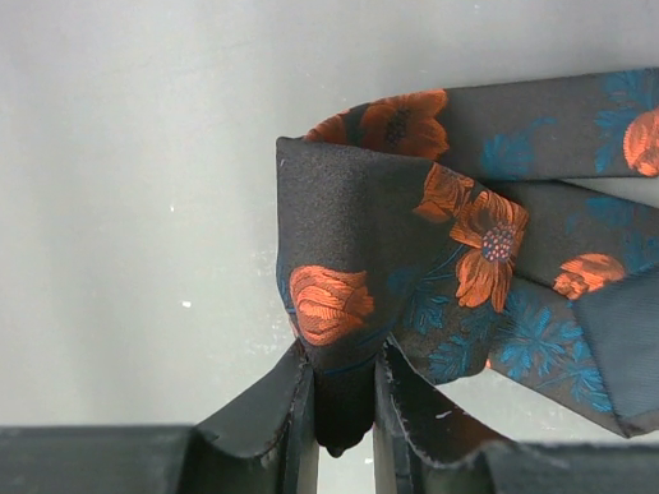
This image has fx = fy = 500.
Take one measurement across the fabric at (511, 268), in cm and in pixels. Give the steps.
Physical size ≈ 10.9 cm
Opposite edges: (493, 86), (523, 385)
Apparent size = sqrt((523 - 493)^2 + (385 - 86)^2) = 301 px
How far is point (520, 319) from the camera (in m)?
0.182
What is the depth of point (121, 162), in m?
0.256
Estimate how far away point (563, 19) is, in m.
0.162
